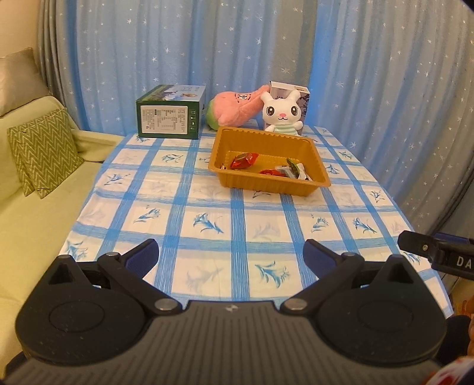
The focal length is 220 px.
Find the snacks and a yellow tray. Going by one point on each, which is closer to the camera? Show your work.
Snacks: at (244, 160), depth ≈ 55.0 cm
Yellow tray: at (268, 185), depth ≈ 48.9 cm
Comparison: 48.9 < 55.0
Closer: yellow tray
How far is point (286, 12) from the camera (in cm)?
62.5
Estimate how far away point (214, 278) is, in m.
0.329
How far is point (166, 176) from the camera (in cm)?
52.3
